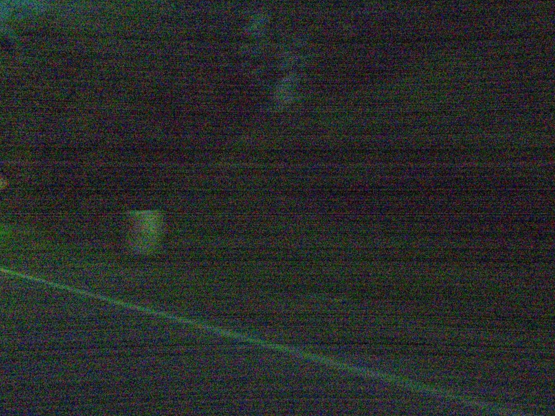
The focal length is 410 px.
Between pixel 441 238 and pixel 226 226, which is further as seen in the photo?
pixel 226 226

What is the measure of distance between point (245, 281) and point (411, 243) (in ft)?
11.2

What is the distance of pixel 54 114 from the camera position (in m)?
17.9

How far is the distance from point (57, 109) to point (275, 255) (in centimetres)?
1406

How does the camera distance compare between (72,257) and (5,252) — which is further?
(5,252)

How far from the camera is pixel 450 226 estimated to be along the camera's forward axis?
7.83m

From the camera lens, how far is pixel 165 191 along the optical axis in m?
15.8

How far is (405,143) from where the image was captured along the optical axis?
746 cm

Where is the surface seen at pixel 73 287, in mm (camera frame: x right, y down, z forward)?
(-4034, 1523, 8444)

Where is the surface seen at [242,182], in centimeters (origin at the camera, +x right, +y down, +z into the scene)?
(-102, -72, 1223)

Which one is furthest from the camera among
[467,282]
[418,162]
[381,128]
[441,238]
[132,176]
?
[132,176]

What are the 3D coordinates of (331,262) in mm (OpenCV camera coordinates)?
(1064, 1014, 7788)

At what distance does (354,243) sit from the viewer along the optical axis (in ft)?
26.9

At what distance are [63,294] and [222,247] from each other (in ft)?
12.4

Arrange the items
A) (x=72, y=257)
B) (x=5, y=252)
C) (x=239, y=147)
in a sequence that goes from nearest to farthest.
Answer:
(x=239, y=147) → (x=72, y=257) → (x=5, y=252)

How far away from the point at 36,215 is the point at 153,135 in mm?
9407

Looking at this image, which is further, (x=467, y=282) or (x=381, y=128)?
(x=381, y=128)

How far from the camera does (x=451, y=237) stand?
7.42m

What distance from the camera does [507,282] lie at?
243 inches

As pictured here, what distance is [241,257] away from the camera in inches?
377

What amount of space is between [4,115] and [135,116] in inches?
1069

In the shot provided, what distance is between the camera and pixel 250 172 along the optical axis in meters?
12.5

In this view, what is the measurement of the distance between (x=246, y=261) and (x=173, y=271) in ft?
6.50
